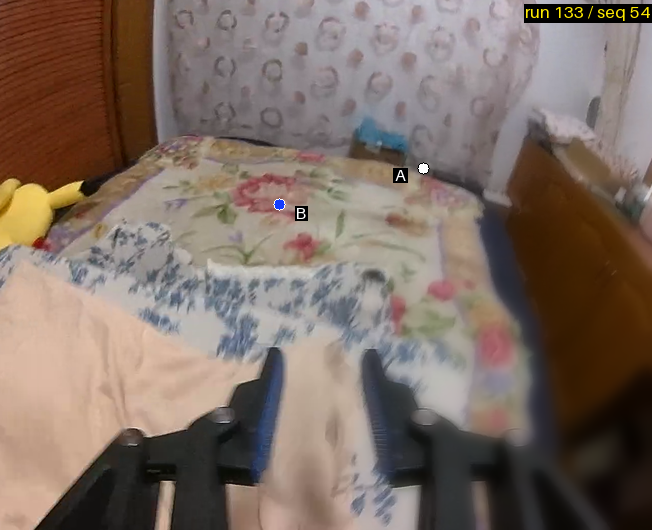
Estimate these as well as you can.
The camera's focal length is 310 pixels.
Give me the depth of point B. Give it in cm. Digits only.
95.3

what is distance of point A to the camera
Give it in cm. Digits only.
179.5

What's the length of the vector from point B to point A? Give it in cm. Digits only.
119.2

